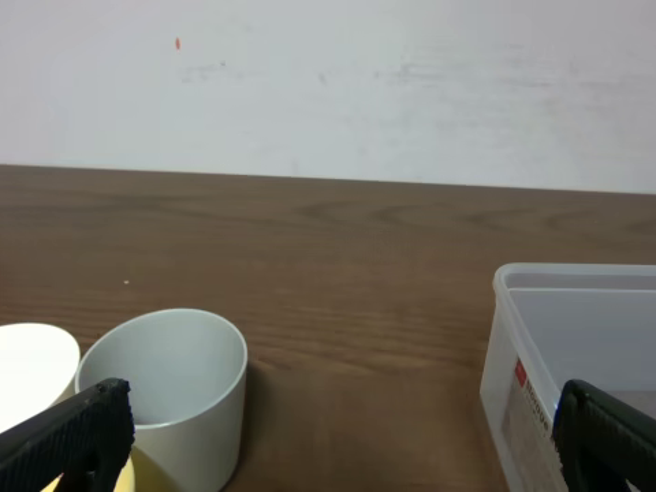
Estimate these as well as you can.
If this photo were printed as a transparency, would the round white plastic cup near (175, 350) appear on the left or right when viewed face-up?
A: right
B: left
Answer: B
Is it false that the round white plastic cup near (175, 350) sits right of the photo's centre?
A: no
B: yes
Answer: B
